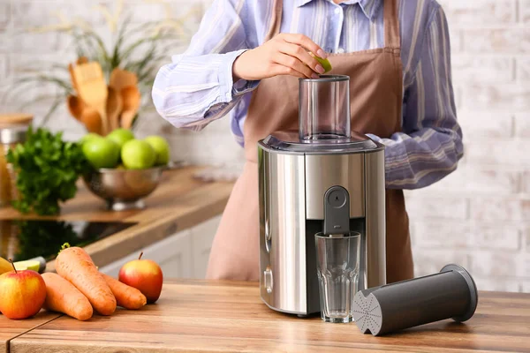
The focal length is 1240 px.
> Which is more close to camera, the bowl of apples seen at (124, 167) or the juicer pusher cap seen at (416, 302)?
the juicer pusher cap
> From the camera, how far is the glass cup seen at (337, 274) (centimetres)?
About 187.8 centimetres.
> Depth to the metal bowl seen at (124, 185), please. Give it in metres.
Around 3.012 metres.
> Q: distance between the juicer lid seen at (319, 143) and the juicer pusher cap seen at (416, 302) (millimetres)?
I'd say 282 millimetres.
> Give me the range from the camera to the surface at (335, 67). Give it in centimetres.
I'd say 215.8 centimetres.
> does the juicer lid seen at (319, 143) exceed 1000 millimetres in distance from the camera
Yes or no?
yes
